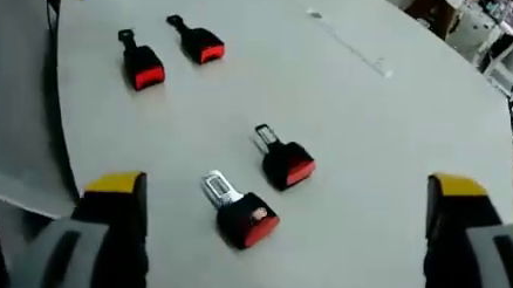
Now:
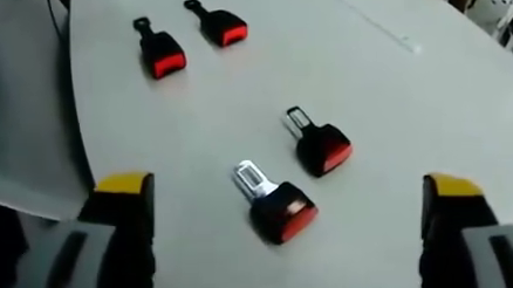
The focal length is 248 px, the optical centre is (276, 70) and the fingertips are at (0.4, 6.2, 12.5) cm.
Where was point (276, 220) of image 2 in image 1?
[241, 227]
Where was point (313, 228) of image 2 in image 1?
[274, 237]
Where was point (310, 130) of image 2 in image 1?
[276, 147]
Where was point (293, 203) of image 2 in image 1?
[256, 212]
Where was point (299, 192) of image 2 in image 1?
[262, 203]
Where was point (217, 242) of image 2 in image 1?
[184, 245]
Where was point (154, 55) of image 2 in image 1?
[135, 67]
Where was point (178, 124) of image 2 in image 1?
[154, 134]
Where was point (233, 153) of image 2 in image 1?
[204, 164]
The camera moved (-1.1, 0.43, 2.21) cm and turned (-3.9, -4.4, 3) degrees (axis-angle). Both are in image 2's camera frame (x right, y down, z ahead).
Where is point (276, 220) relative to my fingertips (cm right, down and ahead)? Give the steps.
Match in image 1: (241, 227)
Lens distortion: too large to triangulate
Estimated depth ~ 18.0 cm
Right of the camera ~ 0.1 cm
Down from the camera ~ 12.6 cm
Offset = (right, down, depth) - fingertips = (0.1, 12.6, 18.0) - (0.4, 6.2, 12.5) = (-0.3, 6.4, 5.5) cm
Between the fingers? no
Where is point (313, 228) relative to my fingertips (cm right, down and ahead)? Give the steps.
Match in image 1: (274, 237)
Lens distortion: too large to triangulate
Estimated depth ~ 20.2 cm
Right of the camera ~ 3.6 cm
Down from the camera ~ 15.3 cm
Offset = (right, down, depth) - fingertips = (3.6, 15.3, 20.2) - (0.4, 6.2, 12.5) = (3.2, 9.1, 7.7) cm
Between the fingers? no
